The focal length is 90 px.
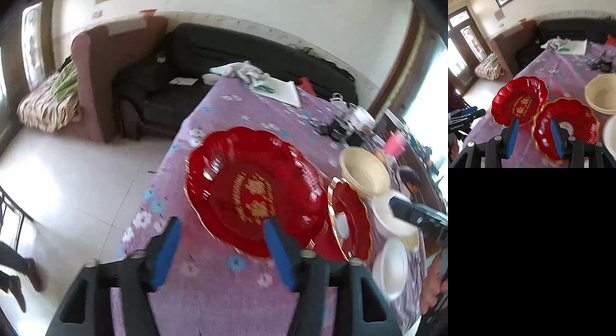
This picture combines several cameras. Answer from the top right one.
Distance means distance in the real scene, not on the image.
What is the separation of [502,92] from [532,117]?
154 mm

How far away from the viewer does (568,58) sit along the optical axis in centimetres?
44.1

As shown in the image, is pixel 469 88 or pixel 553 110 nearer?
pixel 553 110

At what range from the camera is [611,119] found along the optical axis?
15.5 cm

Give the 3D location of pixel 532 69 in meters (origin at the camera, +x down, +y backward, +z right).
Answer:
(-0.070, -0.452, 0.004)

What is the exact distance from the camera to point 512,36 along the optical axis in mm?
1274

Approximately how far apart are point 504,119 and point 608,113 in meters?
0.292

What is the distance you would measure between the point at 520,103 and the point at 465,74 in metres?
3.014

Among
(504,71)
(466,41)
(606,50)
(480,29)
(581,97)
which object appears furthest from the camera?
(480,29)

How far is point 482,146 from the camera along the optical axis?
6.1 cm

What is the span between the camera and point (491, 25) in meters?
2.208

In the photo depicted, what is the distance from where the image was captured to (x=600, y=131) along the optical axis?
0.543ft

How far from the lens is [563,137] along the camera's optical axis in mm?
72

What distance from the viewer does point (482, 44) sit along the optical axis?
274.0cm

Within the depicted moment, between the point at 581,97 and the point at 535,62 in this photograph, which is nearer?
the point at 581,97

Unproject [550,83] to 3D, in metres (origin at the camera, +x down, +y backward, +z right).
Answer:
(-0.003, -0.343, 0.068)

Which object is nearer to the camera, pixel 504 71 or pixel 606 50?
pixel 606 50

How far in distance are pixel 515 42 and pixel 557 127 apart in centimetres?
146.9

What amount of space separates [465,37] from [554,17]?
8.735 ft

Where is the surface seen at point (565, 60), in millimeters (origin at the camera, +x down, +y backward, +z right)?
(-120, -435, 166)

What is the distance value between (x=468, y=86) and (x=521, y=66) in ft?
7.106

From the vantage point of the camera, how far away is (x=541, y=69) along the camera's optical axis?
17.19 inches

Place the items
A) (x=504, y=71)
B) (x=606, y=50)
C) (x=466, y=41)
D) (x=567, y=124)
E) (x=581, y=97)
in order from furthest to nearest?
1. (x=466, y=41)
2. (x=504, y=71)
3. (x=606, y=50)
4. (x=581, y=97)
5. (x=567, y=124)
